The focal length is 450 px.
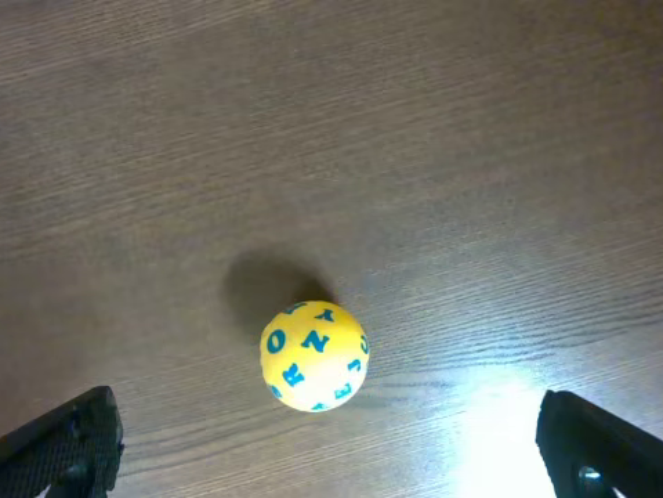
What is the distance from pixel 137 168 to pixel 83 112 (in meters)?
0.046

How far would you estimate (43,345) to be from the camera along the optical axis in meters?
0.297

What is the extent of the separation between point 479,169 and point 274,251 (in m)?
0.149

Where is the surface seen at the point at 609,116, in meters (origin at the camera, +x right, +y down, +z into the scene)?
(0.191, -0.091, 0.303)

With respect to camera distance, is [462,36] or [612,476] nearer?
[612,476]

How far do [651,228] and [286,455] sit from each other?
0.306 m

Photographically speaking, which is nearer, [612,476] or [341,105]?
[612,476]

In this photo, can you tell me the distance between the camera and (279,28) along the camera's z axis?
281mm

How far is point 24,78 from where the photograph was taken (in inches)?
10.80

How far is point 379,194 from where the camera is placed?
299 mm

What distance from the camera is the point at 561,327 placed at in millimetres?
320

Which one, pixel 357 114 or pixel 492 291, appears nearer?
pixel 357 114

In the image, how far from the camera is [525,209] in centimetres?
30.7

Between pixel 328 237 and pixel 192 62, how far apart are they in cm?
13.9

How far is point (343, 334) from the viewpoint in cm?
25.5

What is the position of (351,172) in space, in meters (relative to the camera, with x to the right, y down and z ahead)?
(0.013, -0.051, 0.296)

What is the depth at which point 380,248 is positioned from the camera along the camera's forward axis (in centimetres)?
30.4

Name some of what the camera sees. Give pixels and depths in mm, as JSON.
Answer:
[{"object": "ball", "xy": [315, 356], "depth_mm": 245}]
